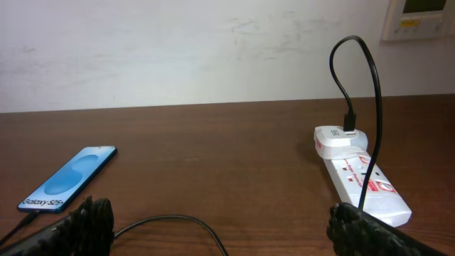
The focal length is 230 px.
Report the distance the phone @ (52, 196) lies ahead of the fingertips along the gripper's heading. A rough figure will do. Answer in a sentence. Projected onto the approach axis, the distance from the fingertips to the phone @ (52, 196) comes to 20 centimeters.
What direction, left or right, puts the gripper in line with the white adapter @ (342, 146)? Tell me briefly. Measured against the claw, the white adapter @ (342, 146) lies right.
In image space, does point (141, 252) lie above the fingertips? No.
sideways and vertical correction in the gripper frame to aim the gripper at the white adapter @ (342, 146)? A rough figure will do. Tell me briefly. It's 17 centimeters right and 9 centimeters down.
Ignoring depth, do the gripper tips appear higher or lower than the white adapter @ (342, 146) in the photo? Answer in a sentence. The gripper tips are lower in the photo.
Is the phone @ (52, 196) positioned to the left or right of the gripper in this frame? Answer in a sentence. In the photo, the phone @ (52, 196) is found to the left of the gripper.
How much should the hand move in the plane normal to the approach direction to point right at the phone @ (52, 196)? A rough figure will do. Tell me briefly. Move the gripper 26 centimeters left and 17 centimeters down.
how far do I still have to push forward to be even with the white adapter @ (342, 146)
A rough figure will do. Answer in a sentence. The approach depth from the fingertips to the white adapter @ (342, 146) is about 22 centimeters.
